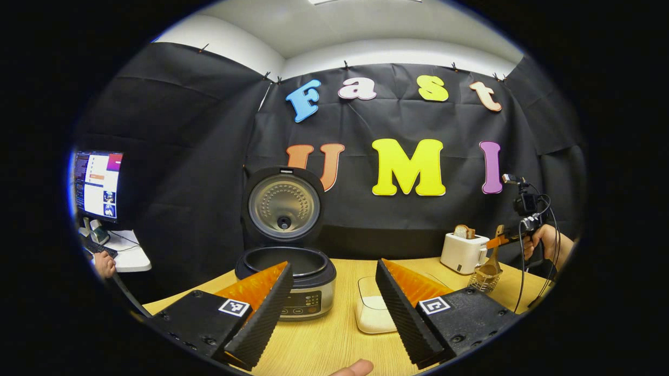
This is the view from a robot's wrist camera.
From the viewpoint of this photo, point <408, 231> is 66.8 cm away.
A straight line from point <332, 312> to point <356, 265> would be 35.8 cm long.
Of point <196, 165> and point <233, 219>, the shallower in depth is point <196, 165>.
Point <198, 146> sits 66.9 cm from the camera.
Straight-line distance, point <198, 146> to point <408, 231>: 113.2 cm.
